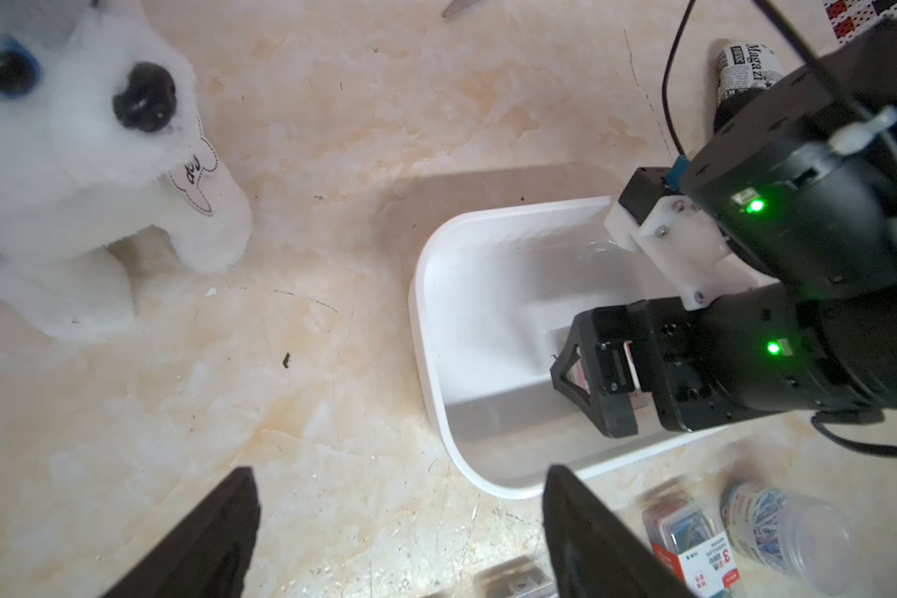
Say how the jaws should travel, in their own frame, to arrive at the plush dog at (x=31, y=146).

10.1 centimetres left; 7.0 centimetres up; 4.6 centimetres forward.

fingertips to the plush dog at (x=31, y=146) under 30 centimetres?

Yes.

